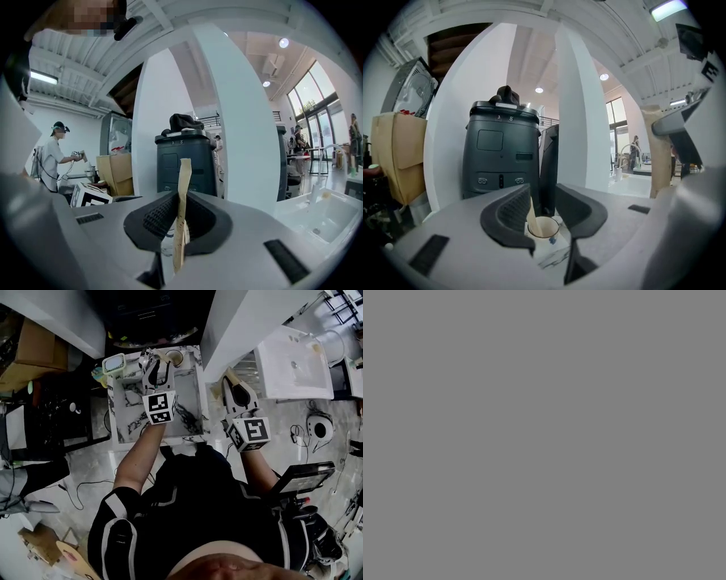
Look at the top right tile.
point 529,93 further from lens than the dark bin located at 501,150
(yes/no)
Yes
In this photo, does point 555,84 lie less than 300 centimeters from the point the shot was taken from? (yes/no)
No
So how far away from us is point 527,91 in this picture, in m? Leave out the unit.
5.163
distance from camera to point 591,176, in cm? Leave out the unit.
32.7
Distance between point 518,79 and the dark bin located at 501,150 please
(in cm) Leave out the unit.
553.0
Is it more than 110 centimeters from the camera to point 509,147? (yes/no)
No
